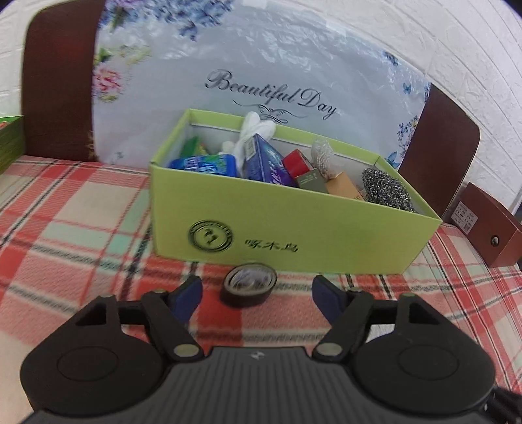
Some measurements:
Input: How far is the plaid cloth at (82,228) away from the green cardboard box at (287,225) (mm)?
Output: 194 mm.
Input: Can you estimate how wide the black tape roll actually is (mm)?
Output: 39 mm.
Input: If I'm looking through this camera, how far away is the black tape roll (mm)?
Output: 177 mm.
